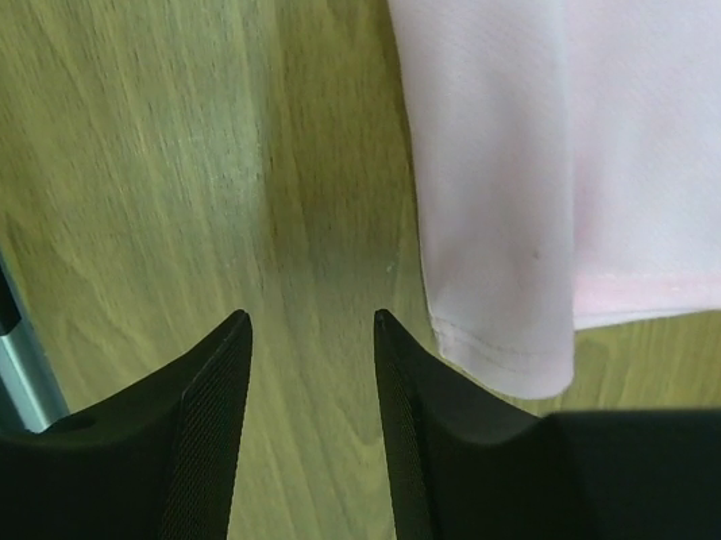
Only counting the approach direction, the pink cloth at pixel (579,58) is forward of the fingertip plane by 4 cm.
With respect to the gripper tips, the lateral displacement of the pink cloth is 7 cm right.
